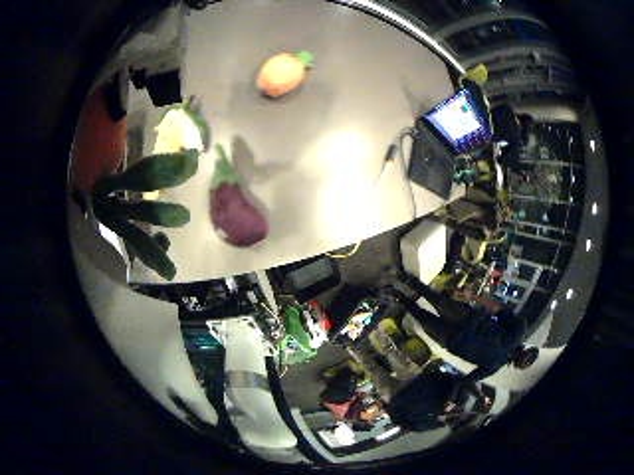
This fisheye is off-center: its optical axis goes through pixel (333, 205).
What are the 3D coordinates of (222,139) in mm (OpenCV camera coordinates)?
(-246, -128, 260)

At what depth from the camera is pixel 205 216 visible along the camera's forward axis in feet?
0.85

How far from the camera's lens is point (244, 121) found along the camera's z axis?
275 millimetres

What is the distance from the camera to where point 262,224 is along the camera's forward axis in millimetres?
266

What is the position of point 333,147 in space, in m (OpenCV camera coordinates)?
(-0.006, -0.132, 0.373)

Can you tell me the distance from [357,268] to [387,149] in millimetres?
1147

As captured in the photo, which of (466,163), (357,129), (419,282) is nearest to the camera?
(357,129)

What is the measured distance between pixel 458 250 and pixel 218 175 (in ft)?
9.98

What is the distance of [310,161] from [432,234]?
4.548 feet

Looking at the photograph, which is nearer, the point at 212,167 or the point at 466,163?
the point at 212,167

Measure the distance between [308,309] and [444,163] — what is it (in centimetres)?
142.8

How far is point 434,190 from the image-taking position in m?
0.57

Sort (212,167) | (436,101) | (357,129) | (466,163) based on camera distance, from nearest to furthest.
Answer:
(212,167)
(357,129)
(436,101)
(466,163)

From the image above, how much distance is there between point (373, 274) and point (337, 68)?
5.159 feet

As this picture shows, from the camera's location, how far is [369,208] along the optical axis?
440 mm

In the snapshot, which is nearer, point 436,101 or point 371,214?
point 371,214

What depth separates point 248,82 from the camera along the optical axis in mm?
261

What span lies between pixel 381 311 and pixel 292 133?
5.071 ft

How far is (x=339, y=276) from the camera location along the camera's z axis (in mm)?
1031

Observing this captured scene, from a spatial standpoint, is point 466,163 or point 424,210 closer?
point 424,210

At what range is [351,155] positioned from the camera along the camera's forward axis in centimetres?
39.6

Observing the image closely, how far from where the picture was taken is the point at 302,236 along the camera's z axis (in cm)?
36.0

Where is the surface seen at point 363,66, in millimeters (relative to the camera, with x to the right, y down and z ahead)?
(90, -437, 382)
